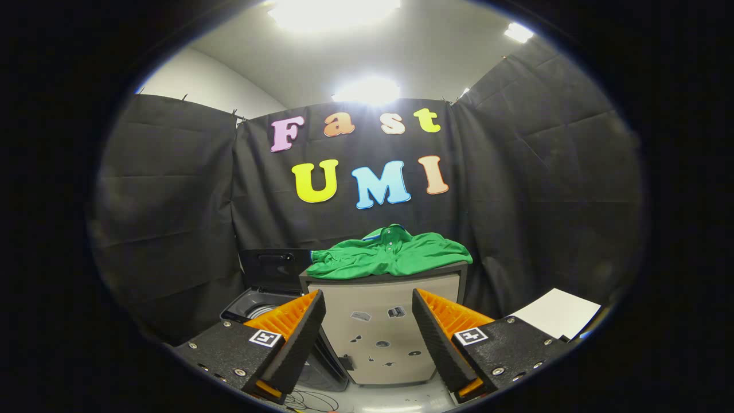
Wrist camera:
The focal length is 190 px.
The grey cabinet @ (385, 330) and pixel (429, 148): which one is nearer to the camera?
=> grey cabinet @ (385, 330)
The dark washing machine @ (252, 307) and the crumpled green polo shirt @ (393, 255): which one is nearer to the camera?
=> crumpled green polo shirt
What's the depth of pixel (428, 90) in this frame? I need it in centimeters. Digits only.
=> 237.5
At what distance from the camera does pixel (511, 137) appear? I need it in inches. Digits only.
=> 29.7
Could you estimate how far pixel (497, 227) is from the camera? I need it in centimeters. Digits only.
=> 92.9
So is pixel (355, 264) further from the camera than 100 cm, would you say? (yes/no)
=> No
